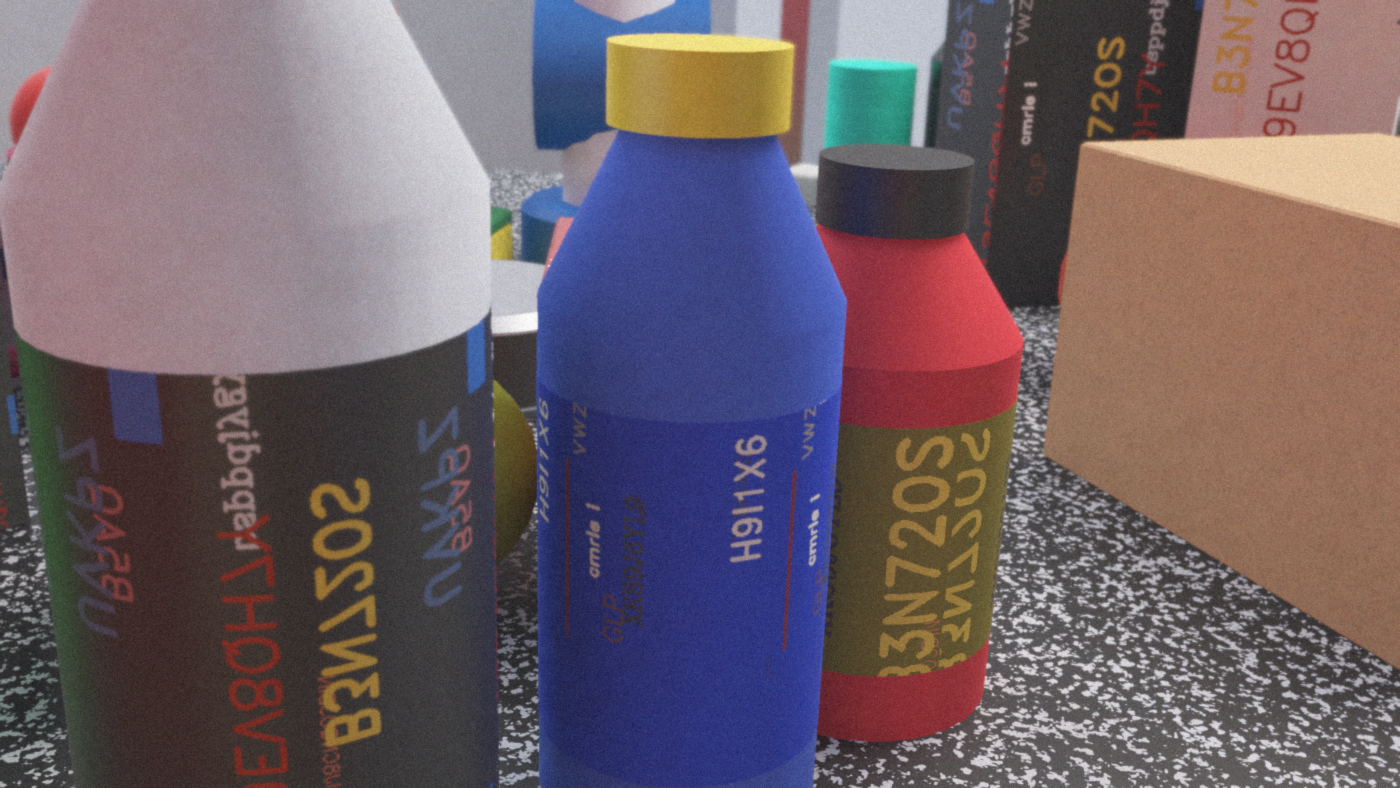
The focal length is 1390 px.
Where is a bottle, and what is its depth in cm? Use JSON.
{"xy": [687, 436], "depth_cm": 21.7}
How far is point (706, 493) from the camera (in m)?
0.220
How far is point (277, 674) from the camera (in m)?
0.177
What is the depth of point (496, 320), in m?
0.435
